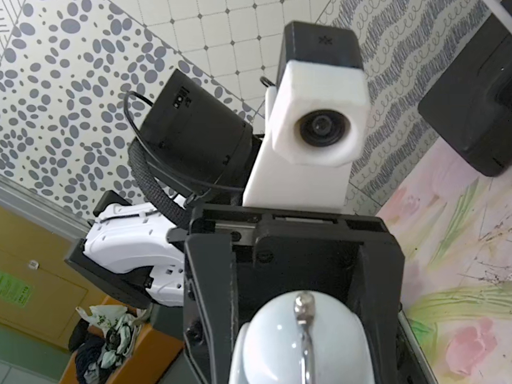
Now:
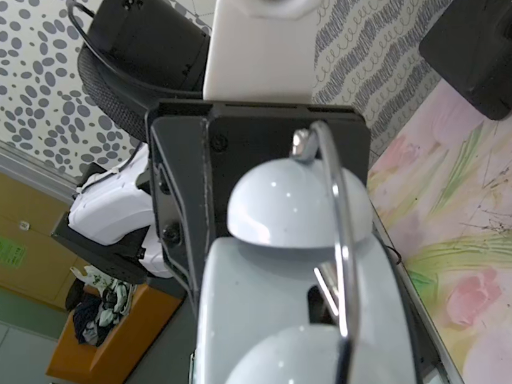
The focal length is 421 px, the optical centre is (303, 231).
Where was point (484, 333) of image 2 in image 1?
[481, 383]
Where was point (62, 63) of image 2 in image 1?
[86, 118]
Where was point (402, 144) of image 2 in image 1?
[403, 195]
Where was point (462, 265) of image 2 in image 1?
[459, 315]
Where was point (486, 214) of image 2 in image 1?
[482, 266]
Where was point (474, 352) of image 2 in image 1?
out of view
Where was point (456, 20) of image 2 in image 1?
[451, 85]
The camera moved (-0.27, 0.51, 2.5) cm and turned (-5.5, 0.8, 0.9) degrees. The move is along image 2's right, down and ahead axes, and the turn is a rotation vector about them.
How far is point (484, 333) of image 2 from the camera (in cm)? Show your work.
Match in image 1: (481, 383)
Lens distortion: small, but non-square pixels can throw off triangulation
Estimated depth ≈ 41.4 cm
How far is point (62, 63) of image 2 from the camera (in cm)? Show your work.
Match in image 1: (86, 118)
Lens distortion: small, but non-square pixels can throw off triangulation
Estimated depth ≈ 60.1 cm
